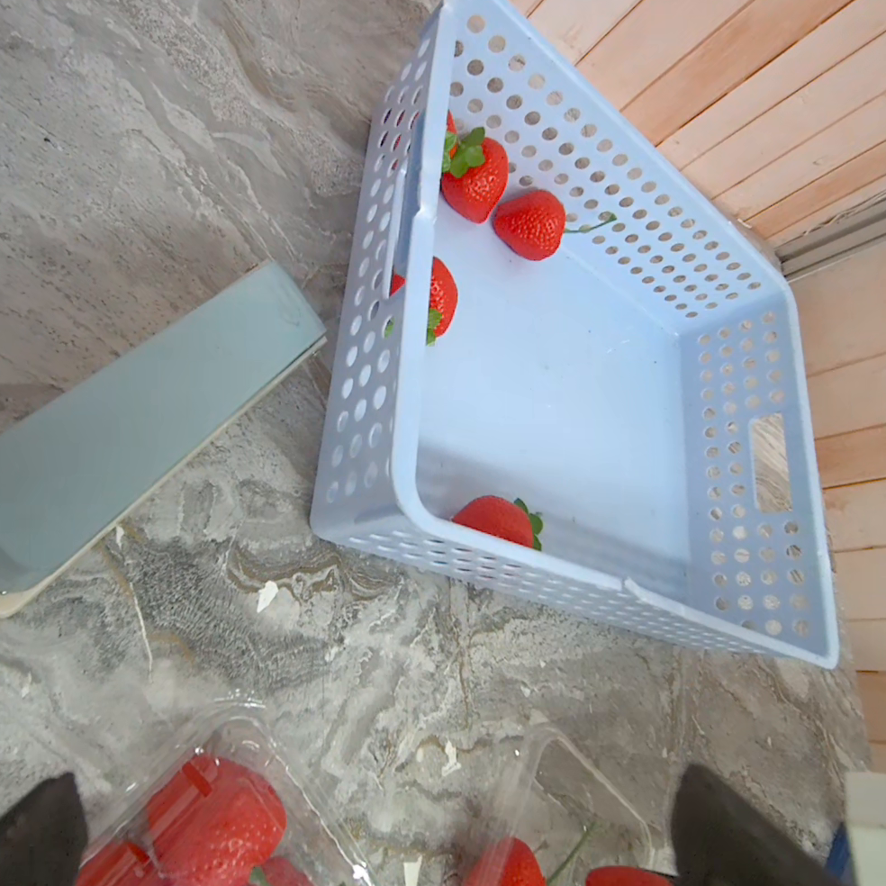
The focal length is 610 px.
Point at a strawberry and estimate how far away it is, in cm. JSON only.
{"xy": [219, 820], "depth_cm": 18.7}
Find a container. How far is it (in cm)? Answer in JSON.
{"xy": [609, 397], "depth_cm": 41.5}
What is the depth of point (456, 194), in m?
0.344
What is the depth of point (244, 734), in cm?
23.0
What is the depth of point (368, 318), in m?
0.262
